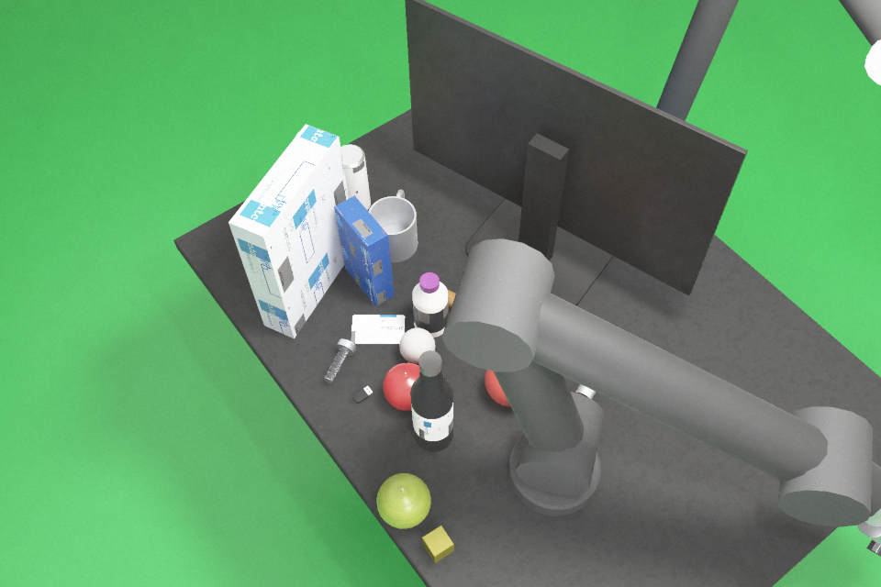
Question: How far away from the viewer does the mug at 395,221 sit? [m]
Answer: 1.58 metres

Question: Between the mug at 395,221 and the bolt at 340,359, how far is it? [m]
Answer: 0.29 metres

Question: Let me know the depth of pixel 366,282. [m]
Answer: 1.46 metres

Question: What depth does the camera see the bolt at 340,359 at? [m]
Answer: 1.42 metres

